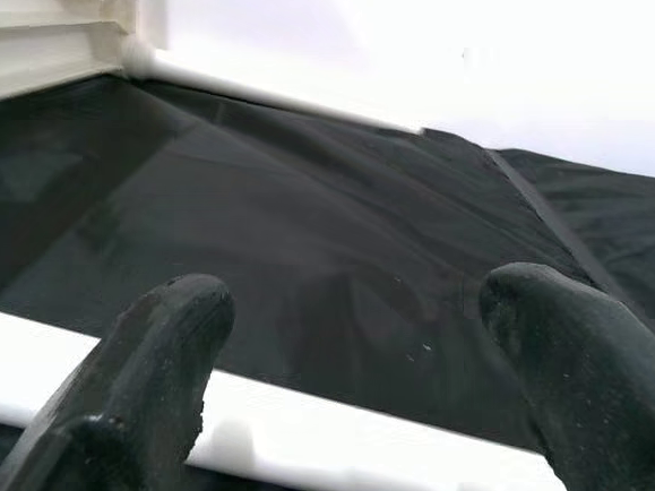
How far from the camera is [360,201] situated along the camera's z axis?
1.136ft

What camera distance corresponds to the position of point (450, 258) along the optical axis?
293 mm

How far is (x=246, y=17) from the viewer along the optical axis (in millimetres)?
537

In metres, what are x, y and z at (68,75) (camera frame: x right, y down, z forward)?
(-0.215, -0.141, 0.373)

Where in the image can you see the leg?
(330,451)

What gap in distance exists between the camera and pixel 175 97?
46.6 centimetres

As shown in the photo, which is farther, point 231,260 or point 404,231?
point 404,231

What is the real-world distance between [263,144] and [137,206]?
170mm

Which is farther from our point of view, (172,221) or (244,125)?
(244,125)

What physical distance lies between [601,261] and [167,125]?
373mm

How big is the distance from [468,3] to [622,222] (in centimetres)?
28.8

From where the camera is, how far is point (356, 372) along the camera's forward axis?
18.2 cm

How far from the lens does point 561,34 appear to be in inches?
20.37

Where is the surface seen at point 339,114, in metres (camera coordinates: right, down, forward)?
(0.014, -0.151, 0.527)

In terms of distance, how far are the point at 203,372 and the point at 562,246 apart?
0.351 metres

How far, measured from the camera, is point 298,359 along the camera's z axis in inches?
7.14

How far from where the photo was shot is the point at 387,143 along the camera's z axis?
48.8 cm

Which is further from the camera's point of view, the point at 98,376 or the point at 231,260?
the point at 231,260
